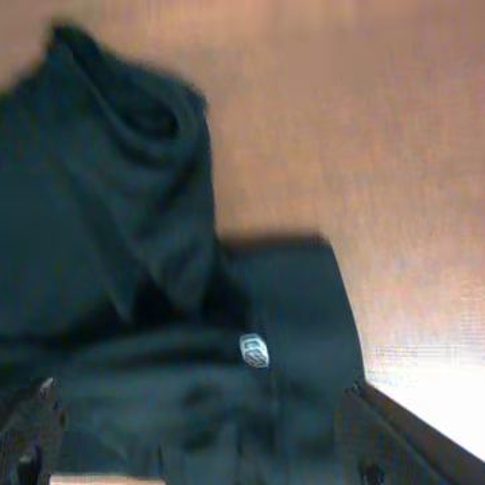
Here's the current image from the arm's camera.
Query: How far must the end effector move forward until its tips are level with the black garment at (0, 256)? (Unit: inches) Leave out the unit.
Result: 9.4
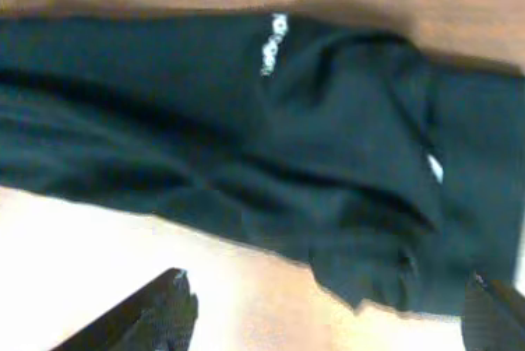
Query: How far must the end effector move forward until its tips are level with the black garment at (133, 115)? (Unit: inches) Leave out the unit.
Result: 10.5
